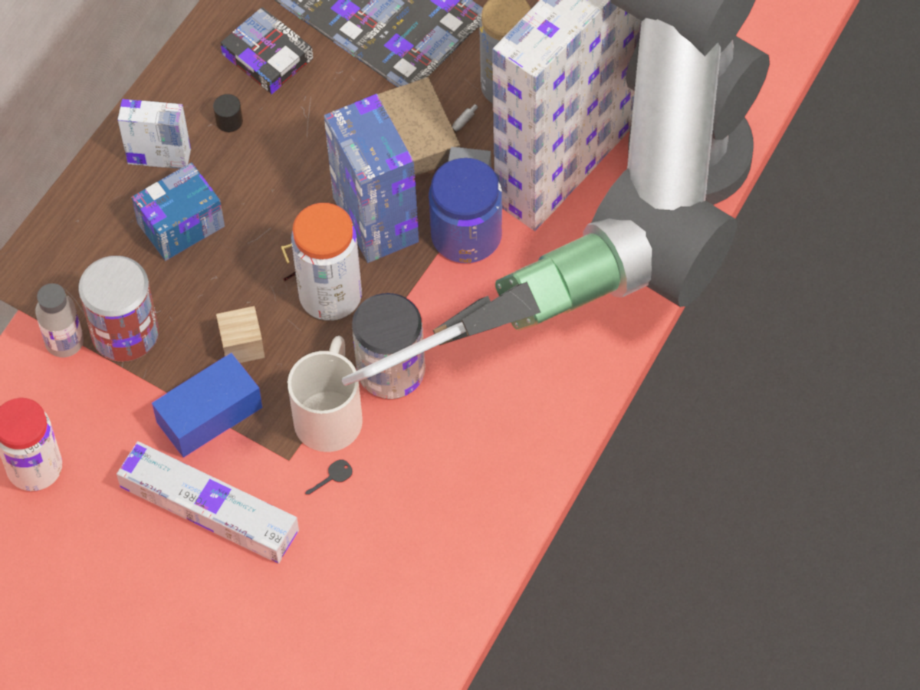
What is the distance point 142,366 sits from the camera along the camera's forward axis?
3193 mm

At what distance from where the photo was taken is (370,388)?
3.16 m

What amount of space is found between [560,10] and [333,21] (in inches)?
17.33

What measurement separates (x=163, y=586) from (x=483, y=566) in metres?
0.34

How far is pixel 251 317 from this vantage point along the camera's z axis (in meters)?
3.17

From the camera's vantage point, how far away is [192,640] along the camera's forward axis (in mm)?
3039

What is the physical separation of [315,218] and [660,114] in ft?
1.31

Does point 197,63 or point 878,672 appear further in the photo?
point 878,672

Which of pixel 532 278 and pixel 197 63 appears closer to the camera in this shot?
pixel 532 278

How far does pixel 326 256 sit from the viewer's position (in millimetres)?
3094

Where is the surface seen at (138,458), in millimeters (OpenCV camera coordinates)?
(-341, 120, 3102)

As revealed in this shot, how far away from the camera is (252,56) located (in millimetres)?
3353

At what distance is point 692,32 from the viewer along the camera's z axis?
9.584 feet

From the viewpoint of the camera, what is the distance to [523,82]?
3.02 m

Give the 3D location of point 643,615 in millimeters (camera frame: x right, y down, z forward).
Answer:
(255, 375, 4069)

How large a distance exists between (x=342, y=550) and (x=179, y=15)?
1373 mm

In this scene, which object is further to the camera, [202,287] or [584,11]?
[202,287]

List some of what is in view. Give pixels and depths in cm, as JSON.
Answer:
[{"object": "mug", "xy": [325, 399], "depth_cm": 316.5}, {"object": "can", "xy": [119, 308], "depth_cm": 310.2}]
